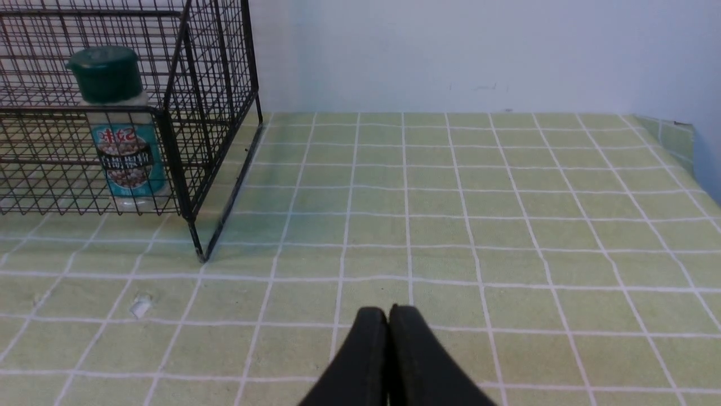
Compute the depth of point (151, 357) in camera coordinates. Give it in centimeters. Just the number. 29.8
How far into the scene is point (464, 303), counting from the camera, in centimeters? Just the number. 33.3
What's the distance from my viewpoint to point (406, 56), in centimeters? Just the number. 53.5
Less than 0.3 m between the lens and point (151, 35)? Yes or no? No
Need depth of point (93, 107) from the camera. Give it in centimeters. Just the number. 28.9
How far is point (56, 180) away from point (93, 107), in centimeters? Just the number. 19.3
